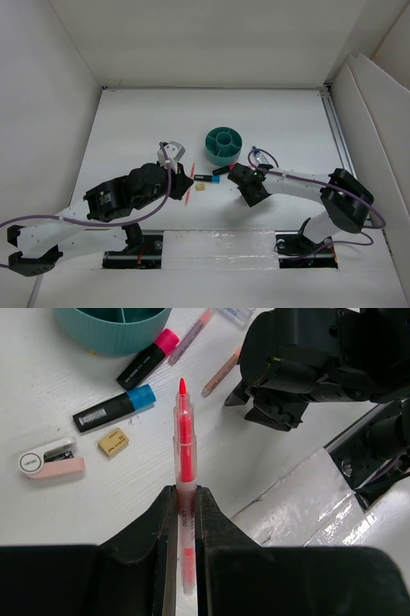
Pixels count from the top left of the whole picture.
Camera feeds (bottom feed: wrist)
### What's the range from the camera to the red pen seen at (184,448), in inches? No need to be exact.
5

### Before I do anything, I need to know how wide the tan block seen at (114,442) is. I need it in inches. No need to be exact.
1

